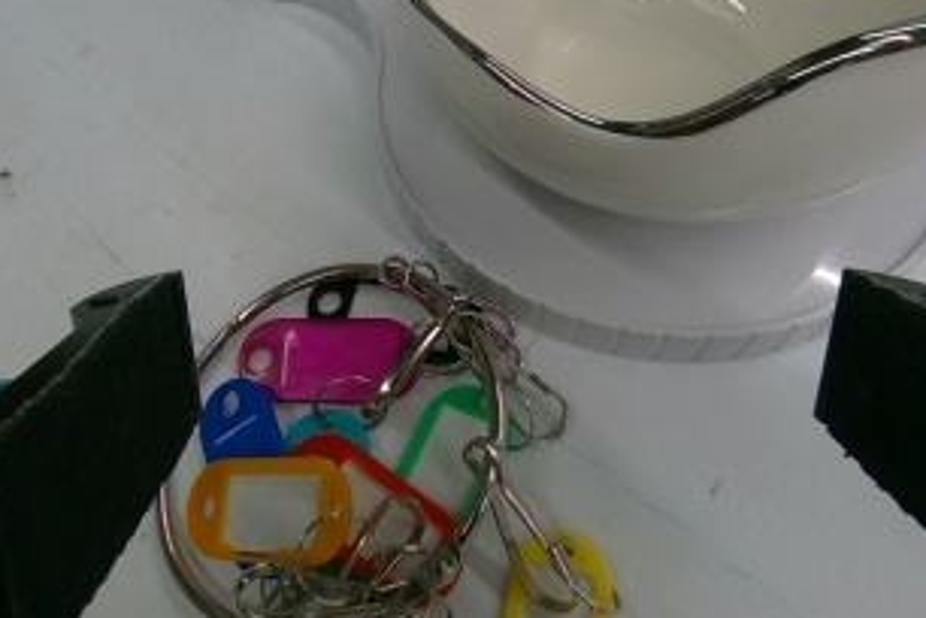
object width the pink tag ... 0.021 m
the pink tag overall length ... 0.042 m
